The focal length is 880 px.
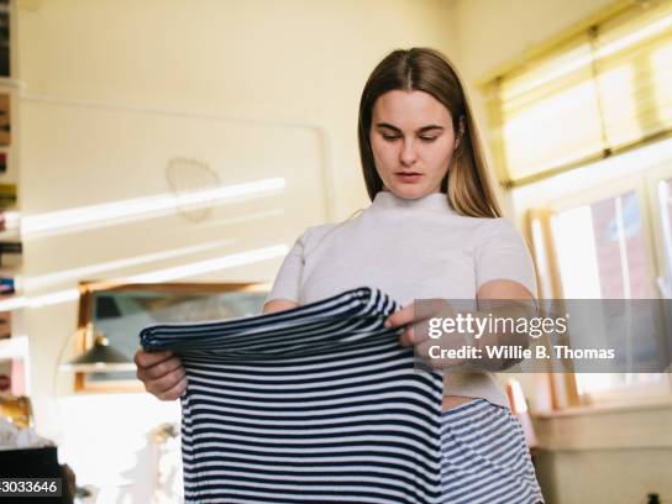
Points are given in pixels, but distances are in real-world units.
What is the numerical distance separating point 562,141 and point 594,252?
0.61 meters

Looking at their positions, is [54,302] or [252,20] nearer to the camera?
[54,302]

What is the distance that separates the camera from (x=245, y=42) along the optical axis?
5163 mm

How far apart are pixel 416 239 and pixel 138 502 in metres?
3.48

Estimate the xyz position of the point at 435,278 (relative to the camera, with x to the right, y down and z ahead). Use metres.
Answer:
(0.12, 0.03, 1.02)

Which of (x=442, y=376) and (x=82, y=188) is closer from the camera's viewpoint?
(x=442, y=376)

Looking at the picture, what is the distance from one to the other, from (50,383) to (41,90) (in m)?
1.50

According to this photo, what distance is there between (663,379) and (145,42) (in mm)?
3237

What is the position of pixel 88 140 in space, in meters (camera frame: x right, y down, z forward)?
(-1.30, -0.58, 4.61)

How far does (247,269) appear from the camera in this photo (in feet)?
15.9

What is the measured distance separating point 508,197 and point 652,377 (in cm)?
133

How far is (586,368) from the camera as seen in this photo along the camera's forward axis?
113 centimetres

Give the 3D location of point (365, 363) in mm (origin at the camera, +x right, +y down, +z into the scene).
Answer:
(29, 113, 891)

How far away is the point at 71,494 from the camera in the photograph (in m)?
3.27

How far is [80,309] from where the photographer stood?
14.5 ft

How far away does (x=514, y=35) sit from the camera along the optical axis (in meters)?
5.07

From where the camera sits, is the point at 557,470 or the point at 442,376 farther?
the point at 557,470

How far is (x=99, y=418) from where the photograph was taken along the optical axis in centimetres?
433

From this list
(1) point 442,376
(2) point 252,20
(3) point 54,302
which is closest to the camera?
(1) point 442,376

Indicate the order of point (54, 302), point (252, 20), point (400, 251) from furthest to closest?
point (252, 20) > point (54, 302) > point (400, 251)

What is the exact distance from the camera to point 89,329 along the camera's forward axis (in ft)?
14.4

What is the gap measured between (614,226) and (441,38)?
6.18 feet

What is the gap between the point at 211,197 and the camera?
15.9ft
